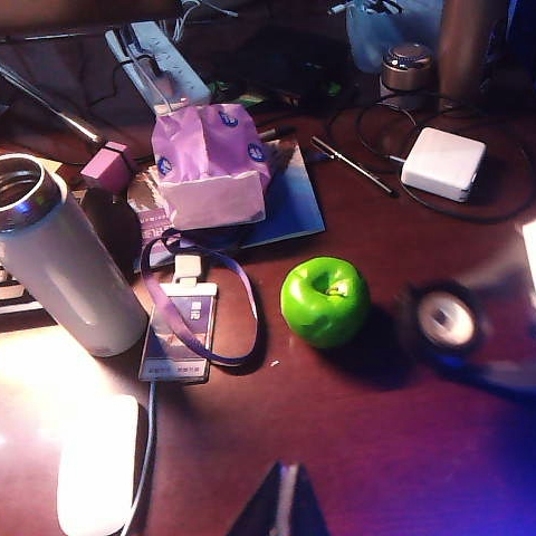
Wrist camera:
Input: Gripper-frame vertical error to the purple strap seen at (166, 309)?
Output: For the arm to point straight at the purple strap seen at (166, 309), its up/down shift in the gripper's own frame is 0.197 meters down.
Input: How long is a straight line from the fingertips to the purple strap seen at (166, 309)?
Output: About 0.433 meters from the purple strap seen at (166, 309).
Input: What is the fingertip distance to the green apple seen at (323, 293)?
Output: It measures 0.348 meters.
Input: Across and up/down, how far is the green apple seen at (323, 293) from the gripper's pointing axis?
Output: To center the green apple seen at (323, 293) on the tool axis, the gripper moves 0.006 meters left and 0.154 meters down.
